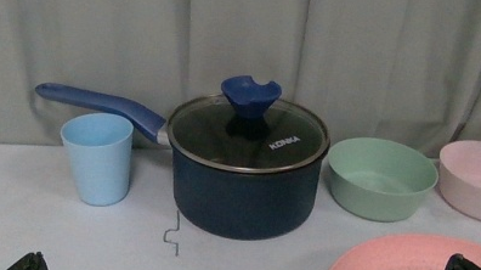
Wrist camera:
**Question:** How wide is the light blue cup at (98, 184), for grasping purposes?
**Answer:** 2.5 inches.

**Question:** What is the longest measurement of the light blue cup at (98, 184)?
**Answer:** 4.0 inches.

